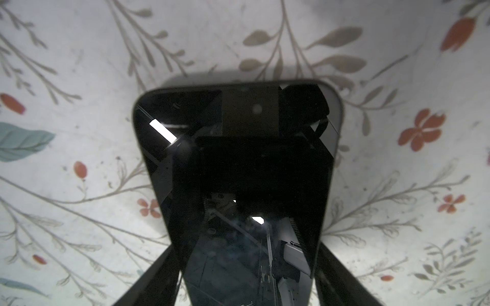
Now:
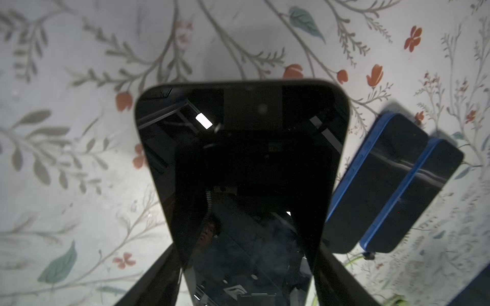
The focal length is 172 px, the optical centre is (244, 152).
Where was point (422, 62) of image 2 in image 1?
out of view
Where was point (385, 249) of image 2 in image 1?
out of view
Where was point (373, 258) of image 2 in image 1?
out of view
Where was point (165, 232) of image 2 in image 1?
[370, 239]
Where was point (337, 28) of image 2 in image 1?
out of view
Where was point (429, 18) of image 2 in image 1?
out of view
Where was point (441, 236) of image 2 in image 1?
out of view
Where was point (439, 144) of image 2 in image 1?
out of view
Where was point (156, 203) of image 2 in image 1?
[388, 198]
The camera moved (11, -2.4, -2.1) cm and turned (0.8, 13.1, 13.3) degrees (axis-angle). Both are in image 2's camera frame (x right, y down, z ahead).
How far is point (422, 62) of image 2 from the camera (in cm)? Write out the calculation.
Same point in image 1: out of view, so can't triangulate
Depth ≈ 14.4 cm
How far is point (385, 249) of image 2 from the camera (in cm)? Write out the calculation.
Same point in image 1: out of view, so can't triangulate
Depth ≈ 22.8 cm
